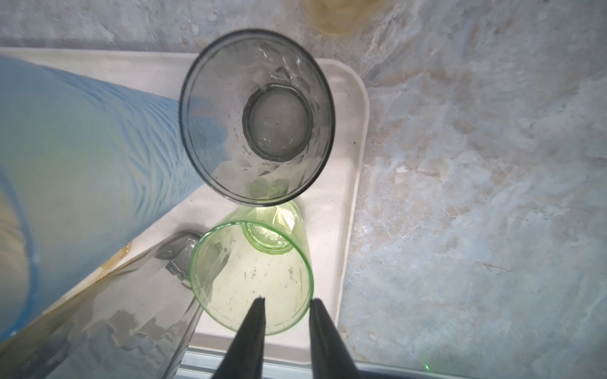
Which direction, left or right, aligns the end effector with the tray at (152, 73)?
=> left
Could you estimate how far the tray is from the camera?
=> approx. 6.8 in
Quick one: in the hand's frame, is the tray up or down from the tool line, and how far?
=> up by 3.5 in
